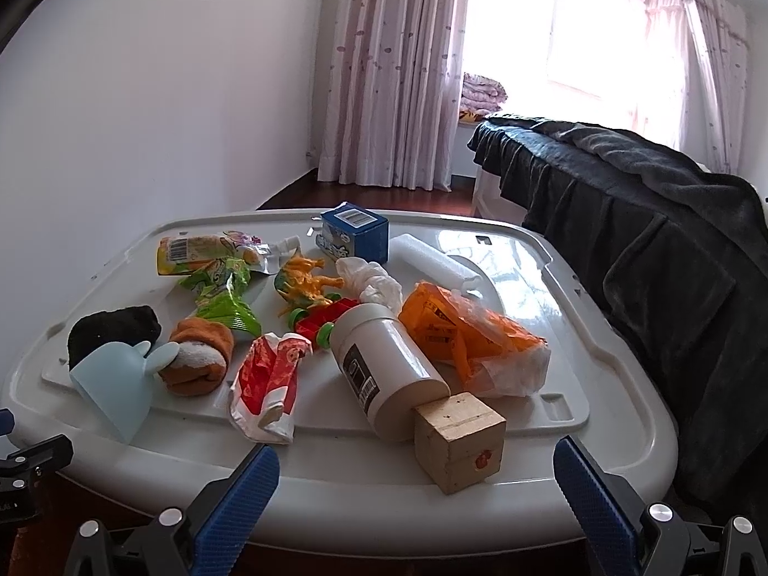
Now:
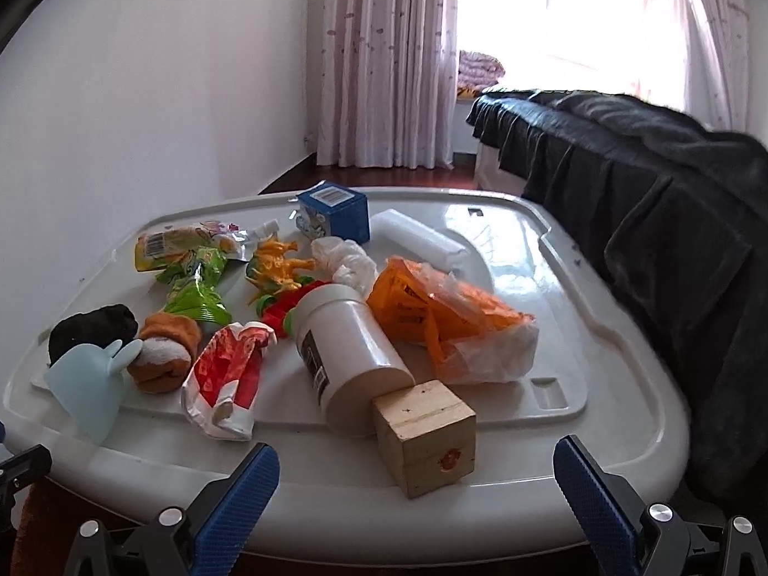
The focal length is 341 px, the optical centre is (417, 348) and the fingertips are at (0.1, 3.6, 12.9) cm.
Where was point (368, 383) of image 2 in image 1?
[413, 392]
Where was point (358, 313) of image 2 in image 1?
[398, 331]
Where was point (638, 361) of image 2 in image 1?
[633, 381]
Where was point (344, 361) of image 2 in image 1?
[391, 372]
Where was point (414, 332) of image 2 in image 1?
[441, 351]
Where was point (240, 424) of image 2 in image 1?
[283, 428]
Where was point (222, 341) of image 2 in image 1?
[259, 350]
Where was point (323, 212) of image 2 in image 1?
[348, 233]
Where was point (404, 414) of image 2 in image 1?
[446, 419]
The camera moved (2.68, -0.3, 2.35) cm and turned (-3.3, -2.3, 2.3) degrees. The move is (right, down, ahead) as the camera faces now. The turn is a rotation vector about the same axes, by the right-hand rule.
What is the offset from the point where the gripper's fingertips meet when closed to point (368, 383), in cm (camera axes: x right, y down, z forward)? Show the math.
In image 1: (413, 392)
Lens distortion: small
Corrected for the turn = (413, 392) rotated by (3.3, 2.3, -2.3) degrees = (428, 372)
Parallax in x = 428 - 368 = 60 px
Pixels from centre = 428 - 417 = 11 px
Depth = (focal length * move right - pixels from centre * move ahead) / parallax = (341 * 2.68 - 11 * 2.35) / 60 = (913.88 - 25.85) / 60 = 888.03 / 60 = 14.8 cm
Right of the camera = (x - centre x) * depth / focal length = (368 - 417) * 14.8 / 341 = -2.1 cm
Down from the camera = (y - centre y) * depth / focal length = (383 - 348) * 14.8 / 341 = 1.5 cm
From the fingertips = (right, down, depth) - fingertips = (-2.1, 1.5, 14.8) - (0.1, 3.6, 12.9) = (-2.2, -2.1, 1.9) cm
If I closed now, would that point be between the fingertips? no
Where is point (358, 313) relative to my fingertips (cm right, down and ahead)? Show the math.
In image 1: (398, 331)
Lens distortion: small
Corrected for the turn = (398, 331) rotated by (3.3, 2.3, -2.3) degrees = (411, 312)
Parallax in x = 411 - 358 = 53 px
Pixels from centre = 411 - 417 = -6 px
Depth = (focal length * move right - pixels from centre * move ahead) / parallax = (341 * 2.68 - (-6) * 2.35) / 53 = (913.88 - (-14.1)) / 53 = 927.98 / 53 = 17.5 cm
Right of the camera = (x - centre x) * depth / focal length = (358 - 417) * 17.5 / 341 = -3.0 cm
Down from the camera = (y - centre y) * depth / focal length = (313 - 348) * 17.5 / 341 = -1.8 cm
From the fingertips = (right, down, depth) - fingertips = (-3.0, -1.8, 17.5) - (0.1, 3.6, 12.9) = (-3.1, -5.4, 4.6) cm
If I closed now, would that point be between the fingertips? no
